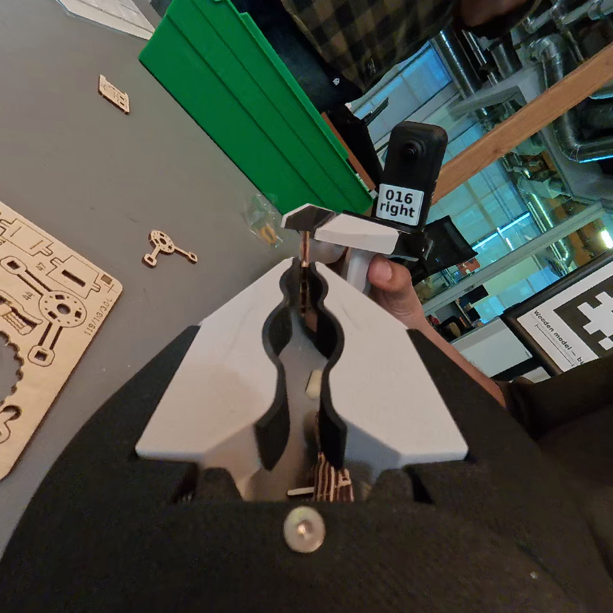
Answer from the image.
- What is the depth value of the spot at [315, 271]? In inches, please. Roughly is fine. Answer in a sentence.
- The depth is 5 inches.
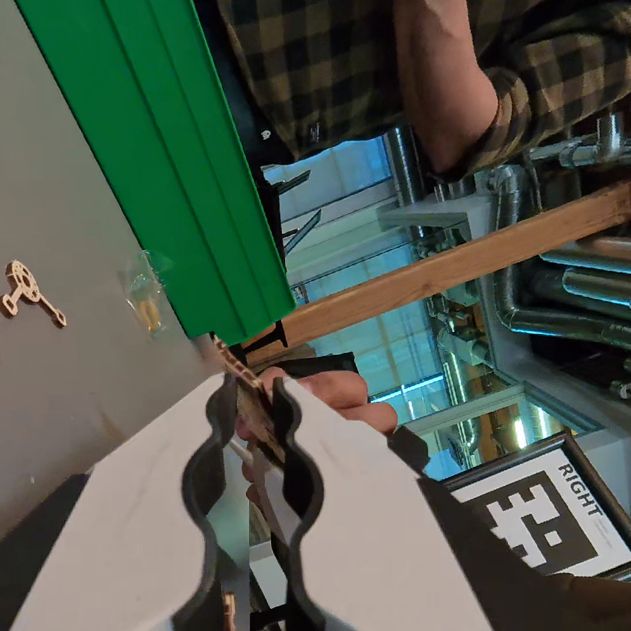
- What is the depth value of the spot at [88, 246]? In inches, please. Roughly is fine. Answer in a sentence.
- The depth is 11 inches.
